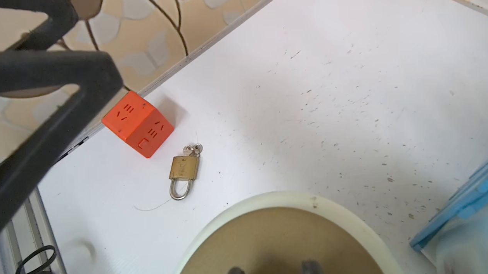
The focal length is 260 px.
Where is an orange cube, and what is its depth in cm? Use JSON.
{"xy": [137, 124], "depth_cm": 35.8}
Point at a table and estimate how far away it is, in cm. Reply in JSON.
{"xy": [334, 68], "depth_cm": 42.4}
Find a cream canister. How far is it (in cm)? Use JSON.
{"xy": [293, 199], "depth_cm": 11.2}
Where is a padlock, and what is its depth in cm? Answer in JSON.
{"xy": [184, 168], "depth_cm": 36.9}
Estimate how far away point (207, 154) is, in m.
0.385
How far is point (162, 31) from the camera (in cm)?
50.0
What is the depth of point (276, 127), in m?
0.389
